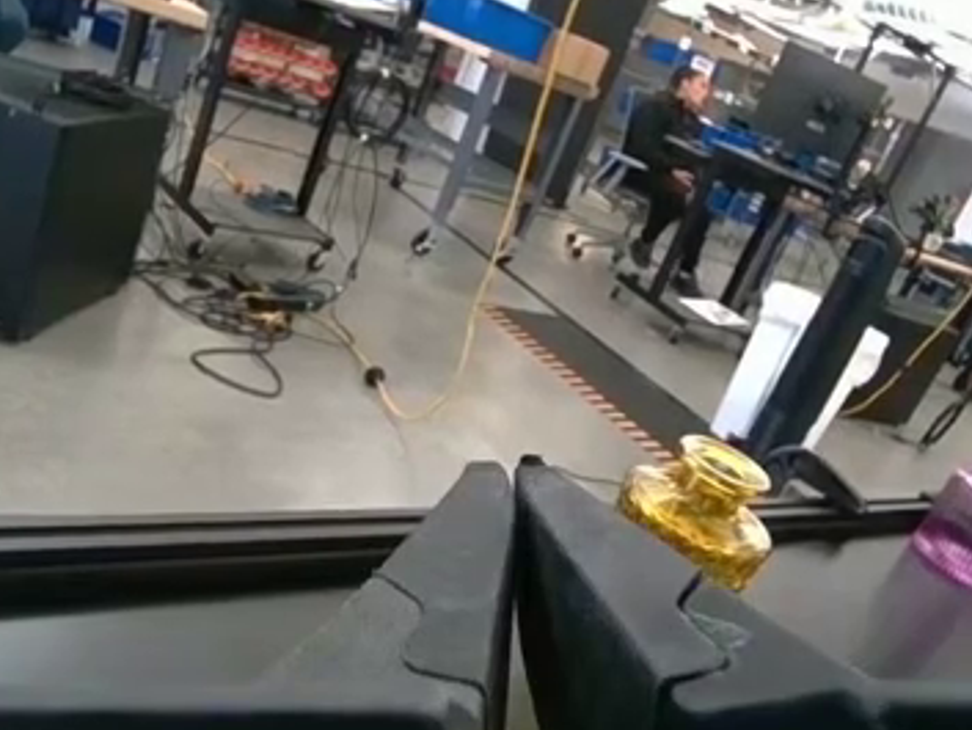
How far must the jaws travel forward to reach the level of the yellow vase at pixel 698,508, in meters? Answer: Something like 0.265 meters.
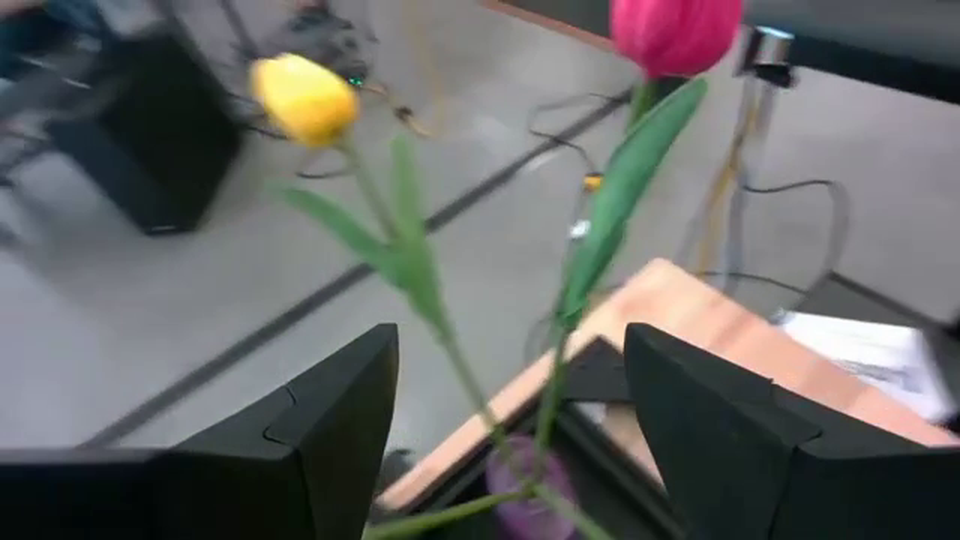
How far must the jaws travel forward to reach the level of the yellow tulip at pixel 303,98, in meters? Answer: Something like 0.125 meters.
